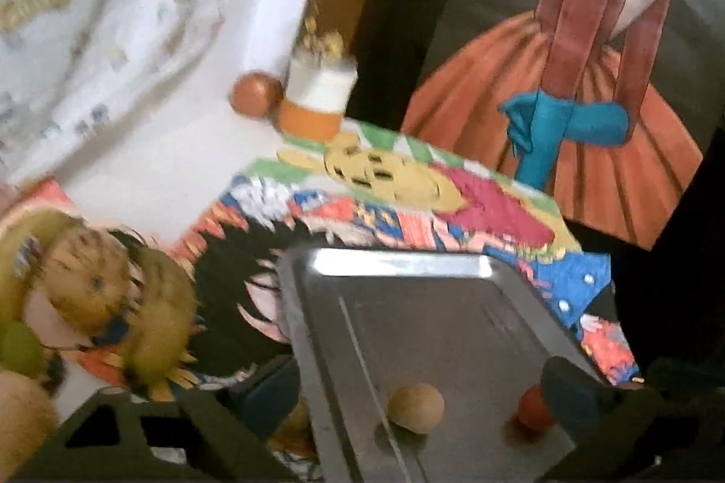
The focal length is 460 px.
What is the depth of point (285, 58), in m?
0.572
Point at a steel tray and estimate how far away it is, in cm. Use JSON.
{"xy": [416, 318], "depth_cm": 31.2}
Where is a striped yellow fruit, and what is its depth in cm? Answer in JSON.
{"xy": [87, 284], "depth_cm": 18.3}
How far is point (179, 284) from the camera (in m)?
0.224
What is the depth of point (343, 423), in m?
0.219
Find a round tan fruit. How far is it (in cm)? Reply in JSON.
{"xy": [416, 407], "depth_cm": 21.6}
